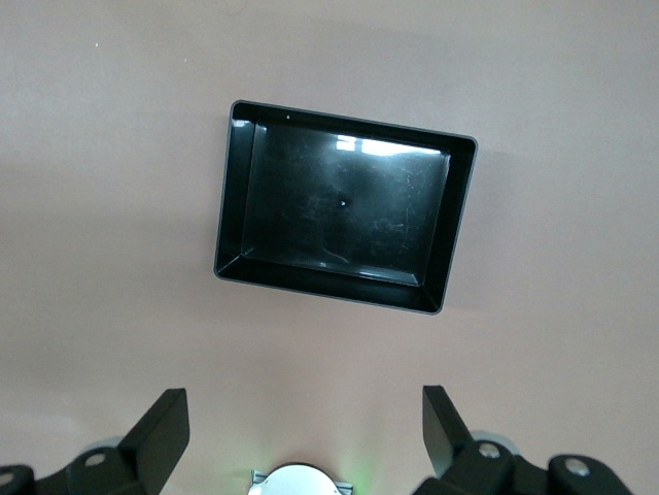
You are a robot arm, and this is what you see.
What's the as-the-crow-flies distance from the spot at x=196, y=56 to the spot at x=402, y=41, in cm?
~30.7cm
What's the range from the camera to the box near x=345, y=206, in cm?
~62.4cm
